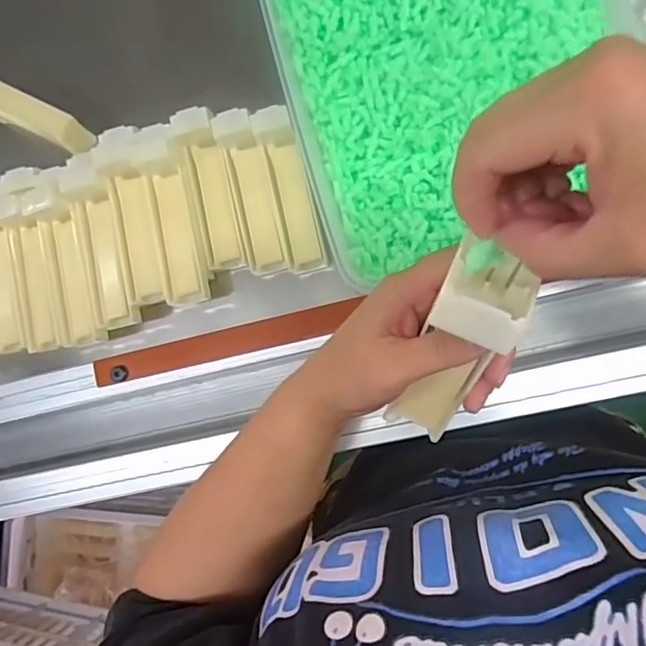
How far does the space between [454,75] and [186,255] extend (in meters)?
0.270

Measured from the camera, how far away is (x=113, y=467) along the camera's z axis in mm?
703

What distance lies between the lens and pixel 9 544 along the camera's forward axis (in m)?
0.963

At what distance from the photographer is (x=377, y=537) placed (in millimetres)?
267

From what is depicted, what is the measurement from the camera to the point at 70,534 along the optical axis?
100.2cm

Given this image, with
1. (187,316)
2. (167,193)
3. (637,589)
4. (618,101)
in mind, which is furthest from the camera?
(187,316)

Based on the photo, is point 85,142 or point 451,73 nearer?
point 451,73

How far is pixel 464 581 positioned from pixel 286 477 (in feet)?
0.373

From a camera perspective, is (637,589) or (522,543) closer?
(637,589)

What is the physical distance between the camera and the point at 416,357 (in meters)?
0.258

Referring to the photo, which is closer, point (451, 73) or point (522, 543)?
point (522, 543)

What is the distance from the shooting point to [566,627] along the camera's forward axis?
21.0cm

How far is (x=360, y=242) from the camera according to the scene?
0.455 metres

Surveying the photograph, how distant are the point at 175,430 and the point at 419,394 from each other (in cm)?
28.9

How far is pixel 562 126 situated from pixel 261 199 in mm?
376

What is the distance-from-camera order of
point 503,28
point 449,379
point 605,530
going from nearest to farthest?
1. point 605,530
2. point 449,379
3. point 503,28

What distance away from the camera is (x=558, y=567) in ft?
0.736

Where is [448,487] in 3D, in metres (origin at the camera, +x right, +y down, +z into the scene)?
(0.071, 0.093, 0.316)

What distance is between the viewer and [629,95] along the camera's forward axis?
0.151m

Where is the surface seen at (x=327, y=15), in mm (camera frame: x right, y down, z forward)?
(4, -246, 448)

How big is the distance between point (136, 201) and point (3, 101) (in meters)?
0.163

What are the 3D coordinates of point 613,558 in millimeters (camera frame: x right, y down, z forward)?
(112, 91, 217)

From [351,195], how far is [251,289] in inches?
6.42
